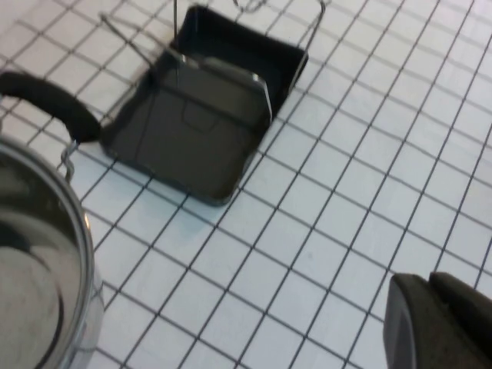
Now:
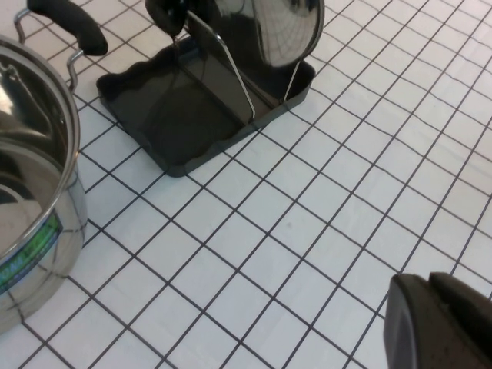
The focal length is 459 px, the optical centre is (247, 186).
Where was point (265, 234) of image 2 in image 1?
[287, 269]
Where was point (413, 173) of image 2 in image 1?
[428, 179]
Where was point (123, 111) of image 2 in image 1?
[121, 151]
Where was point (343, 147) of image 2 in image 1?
[353, 160]
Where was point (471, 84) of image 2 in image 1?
[475, 69]
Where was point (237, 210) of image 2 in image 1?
[255, 247]
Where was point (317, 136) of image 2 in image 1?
[324, 151]
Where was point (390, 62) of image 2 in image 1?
[390, 54]
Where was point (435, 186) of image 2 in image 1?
[451, 190]
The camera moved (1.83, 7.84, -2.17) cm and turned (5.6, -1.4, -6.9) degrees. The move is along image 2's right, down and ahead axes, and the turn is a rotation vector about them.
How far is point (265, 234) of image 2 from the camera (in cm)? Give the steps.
Match in image 1: (287, 269)
Lens distortion: small
Corrected for the turn = (287, 269) rotated by (-5.6, 1.4, 6.9) degrees = (286, 321)
Shift in y = 321 - 234 = 87 px
Pixels from centre = 321 - 186 = 135 px
Depth = (focal length * move down - pixels from centre * move ahead) / shift = (459 * 7.84 - 135 * (-2.17)) / 87 = (3598.56 - (-292.95)) / 87 = 3891.51 / 87 = 44.7 cm
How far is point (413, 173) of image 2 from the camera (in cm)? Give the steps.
Match in image 1: (428, 179)
Lens distortion: small
Corrected for the turn = (428, 179) rotated by (-5.6, 1.4, 6.9) degrees = (439, 247)
Shift in y = 247 - 173 = 74 px
Pixels from centre = 247 - 186 = 61 px
Depth = (focal length * move down - pixels from centre * move ahead) / shift = (459 * 7.84 - 61 * (-2.17)) / 74 = (3598.56 - (-132.37)) / 74 = 3730.93 / 74 = 50.4 cm
